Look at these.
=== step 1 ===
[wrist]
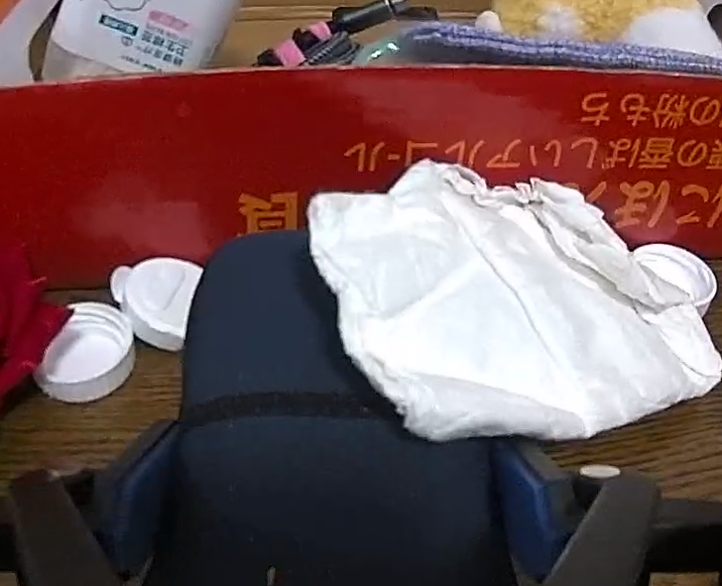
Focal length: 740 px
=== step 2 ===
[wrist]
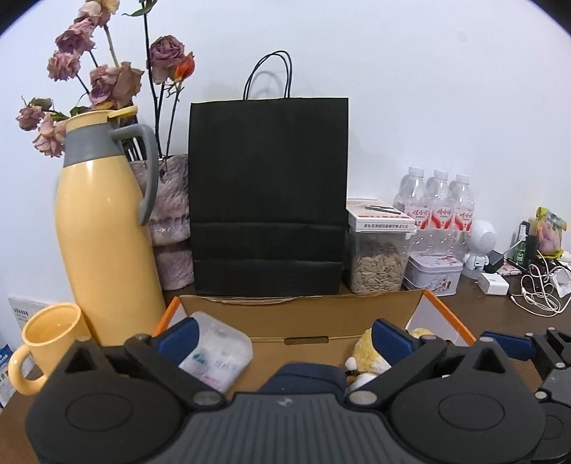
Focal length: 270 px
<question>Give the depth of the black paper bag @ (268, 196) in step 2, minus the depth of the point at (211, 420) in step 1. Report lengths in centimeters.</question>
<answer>27.1 cm</answer>
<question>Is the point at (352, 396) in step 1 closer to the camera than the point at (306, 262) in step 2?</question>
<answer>Yep</answer>
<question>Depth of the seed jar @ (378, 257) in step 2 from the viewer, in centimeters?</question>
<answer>42.9 cm</answer>
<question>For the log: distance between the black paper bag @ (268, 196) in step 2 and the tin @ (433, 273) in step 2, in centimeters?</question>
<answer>31.6 cm</answer>
